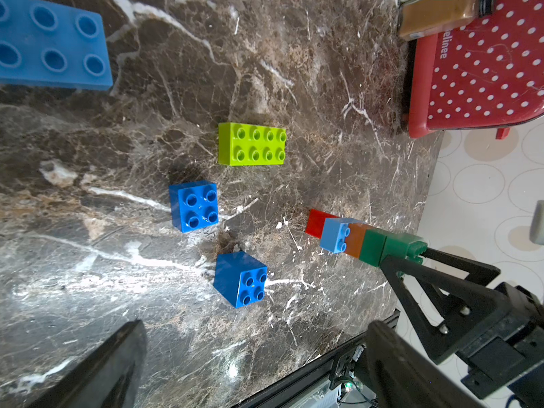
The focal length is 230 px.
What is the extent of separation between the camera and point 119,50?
13.3 centimetres

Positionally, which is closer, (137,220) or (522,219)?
(137,220)

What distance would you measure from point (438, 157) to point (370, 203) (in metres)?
0.482

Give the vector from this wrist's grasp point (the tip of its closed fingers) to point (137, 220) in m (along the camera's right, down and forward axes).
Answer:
(-0.091, -0.039, 0.064)

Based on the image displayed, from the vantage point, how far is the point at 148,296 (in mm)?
176

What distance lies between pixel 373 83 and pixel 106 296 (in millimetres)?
411

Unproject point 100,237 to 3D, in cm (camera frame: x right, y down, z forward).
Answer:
(-11.6, 2.1, 14.5)

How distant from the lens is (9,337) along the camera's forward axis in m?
0.121

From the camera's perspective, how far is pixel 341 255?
1.310 ft

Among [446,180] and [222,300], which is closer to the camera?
[222,300]

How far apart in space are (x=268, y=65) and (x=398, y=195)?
0.445 m

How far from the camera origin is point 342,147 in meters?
0.333

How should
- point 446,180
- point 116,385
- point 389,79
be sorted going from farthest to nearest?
point 446,180
point 389,79
point 116,385

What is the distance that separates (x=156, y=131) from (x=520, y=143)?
881 mm

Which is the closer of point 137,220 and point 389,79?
point 137,220

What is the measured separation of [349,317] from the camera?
19.11 inches

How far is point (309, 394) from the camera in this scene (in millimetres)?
416

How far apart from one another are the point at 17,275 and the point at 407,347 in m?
0.195

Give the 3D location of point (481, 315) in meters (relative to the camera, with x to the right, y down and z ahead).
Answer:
(0.148, 0.073, 0.175)

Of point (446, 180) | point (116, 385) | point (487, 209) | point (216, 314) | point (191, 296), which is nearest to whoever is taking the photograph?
point (116, 385)

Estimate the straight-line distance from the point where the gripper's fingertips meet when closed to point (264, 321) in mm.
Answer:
213

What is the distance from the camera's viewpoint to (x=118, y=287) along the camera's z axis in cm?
15.9

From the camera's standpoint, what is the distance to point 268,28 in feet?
0.676

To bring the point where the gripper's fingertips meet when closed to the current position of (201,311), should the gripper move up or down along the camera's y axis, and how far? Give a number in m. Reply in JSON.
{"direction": "down", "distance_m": 0.047}

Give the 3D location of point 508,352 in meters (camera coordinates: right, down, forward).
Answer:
(0.158, 0.094, 0.168)

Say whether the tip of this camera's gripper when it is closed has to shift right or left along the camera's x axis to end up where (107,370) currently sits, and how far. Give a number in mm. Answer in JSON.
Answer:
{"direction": "left", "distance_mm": 44}

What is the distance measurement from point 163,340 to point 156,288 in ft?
0.163
